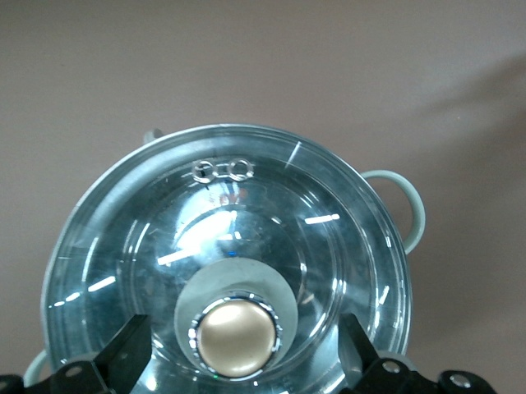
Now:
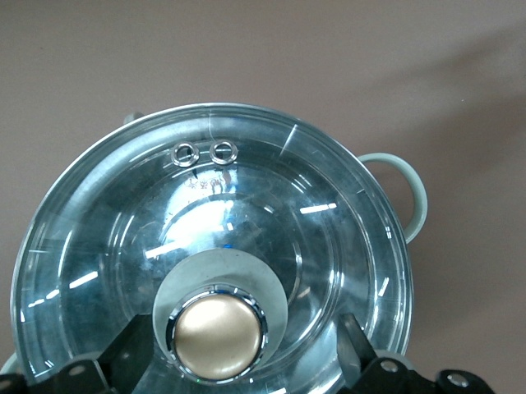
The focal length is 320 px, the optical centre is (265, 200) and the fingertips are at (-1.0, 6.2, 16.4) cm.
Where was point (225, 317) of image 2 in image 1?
[244, 321]
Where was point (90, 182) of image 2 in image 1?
[115, 195]
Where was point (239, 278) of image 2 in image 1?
[254, 285]
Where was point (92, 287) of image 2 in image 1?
[110, 291]
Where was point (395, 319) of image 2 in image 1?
[394, 326]
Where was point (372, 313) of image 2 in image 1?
[373, 319]
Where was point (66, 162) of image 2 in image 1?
[87, 174]
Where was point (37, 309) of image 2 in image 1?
[64, 311]
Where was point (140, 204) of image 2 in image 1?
[154, 214]
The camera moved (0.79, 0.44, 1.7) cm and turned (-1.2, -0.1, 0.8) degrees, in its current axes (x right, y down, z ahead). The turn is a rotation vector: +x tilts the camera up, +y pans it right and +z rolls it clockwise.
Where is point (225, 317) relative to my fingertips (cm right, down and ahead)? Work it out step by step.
In image 1: (244, 321)
Lens distortion: small
Without the rotation = (244, 321) rotated by (1.2, 0.1, -0.8) degrees = (246, 314)
Parallax in x = 246 - 225 = 21 px
Pixels from centre = 246 - 265 = -19 px
Depth = (focal length × move right - pixels from centre × move ahead) / parallax = (320 × 0.79 - (-19) × 1.7) / 21 = (252.8 - (-32.3)) / 21 = 285.1 / 21 = 13.6 cm
Right of the camera = (x - centre x) × depth / focal length = (225 - 265) × 13.6 / 320 = -1.7 cm
Down from the camera = (y - centre y) × depth / focal length = (317 - 200) × 13.6 / 320 = 5.0 cm
Offset = (right, down, depth) - fingertips = (-1.7, 5.0, 13.6) - (-1.0, 6.2, 16.4) = (-0.7, -1.2, -2.8) cm
Is that point where the fingertips would close? maybe
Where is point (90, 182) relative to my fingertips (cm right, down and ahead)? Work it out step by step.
In image 1: (115, 195)
Lens distortion: small
Without the rotation = (115, 195) rotated by (1.2, 0.1, -0.8) degrees = (116, 190)
Parallax in x = 116 - 90 = 26 px
Pixels from centre = 116 - 265 = -149 px
Depth = (focal length × move right - pixels from centre × move ahead) / parallax = (320 × 0.79 - (-149) × 1.7) / 26 = (252.8 - (-253.3)) / 26 = 506.1 / 26 = 19.5 cm
Right of the camera = (x - centre x) × depth / focal length = (90 - 265) × 19.5 / 320 = -10.7 cm
Down from the camera = (y - centre y) × depth / focal length = (182 - 200) × 19.5 / 320 = -1.1 cm
Offset = (right, down, depth) - fingertips = (-10.7, -1.1, 19.5) - (-1.0, 6.2, 16.4) = (-9.7, -7.3, 3.1) cm
Is that point where the fingertips would close? no
